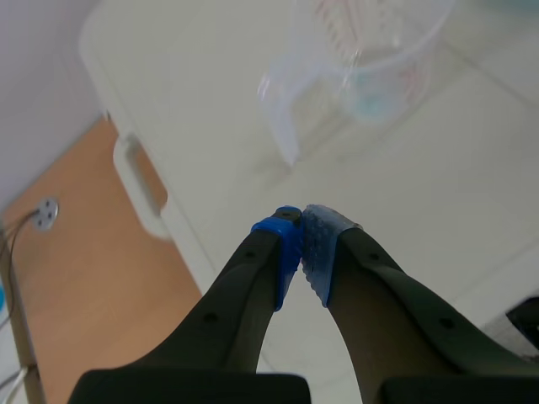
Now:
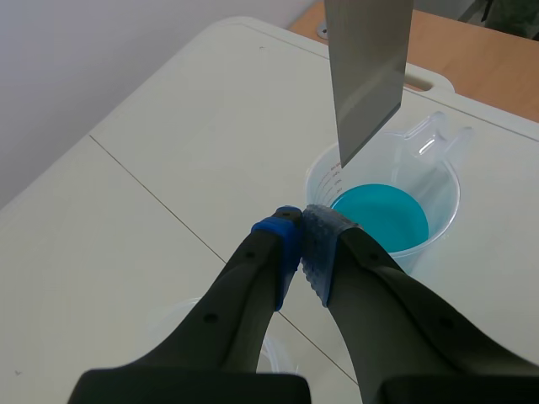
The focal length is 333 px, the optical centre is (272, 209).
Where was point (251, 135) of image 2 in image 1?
out of view
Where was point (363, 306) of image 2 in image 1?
on the gripper
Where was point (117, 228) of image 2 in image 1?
out of view
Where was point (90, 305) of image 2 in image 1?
[223, 41]
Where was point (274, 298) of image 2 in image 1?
on the gripper
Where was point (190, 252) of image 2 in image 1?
out of view
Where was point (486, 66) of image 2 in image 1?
out of view
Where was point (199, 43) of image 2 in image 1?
out of view
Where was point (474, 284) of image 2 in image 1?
out of view
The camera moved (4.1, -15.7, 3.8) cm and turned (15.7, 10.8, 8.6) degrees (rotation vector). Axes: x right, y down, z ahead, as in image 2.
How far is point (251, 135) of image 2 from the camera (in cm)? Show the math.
In image 1: out of view, so can't triangulate
Estimated depth ≈ 36.9 cm
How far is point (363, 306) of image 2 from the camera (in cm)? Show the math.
In image 1: it moves with the camera, so can't triangulate
Estimated depth ≈ 8.9 cm
